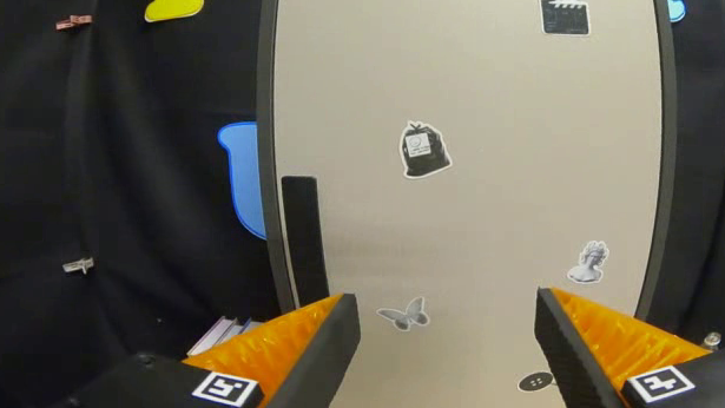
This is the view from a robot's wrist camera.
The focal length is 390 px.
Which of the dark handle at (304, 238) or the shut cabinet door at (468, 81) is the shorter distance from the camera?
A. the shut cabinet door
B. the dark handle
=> A.
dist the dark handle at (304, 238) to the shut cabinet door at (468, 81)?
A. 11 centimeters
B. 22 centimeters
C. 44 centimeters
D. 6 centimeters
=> B.
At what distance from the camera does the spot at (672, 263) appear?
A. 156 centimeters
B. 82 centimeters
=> B.
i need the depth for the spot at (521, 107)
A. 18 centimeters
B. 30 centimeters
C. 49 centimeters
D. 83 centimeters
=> B.
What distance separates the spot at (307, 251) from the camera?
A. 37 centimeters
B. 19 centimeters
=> A.
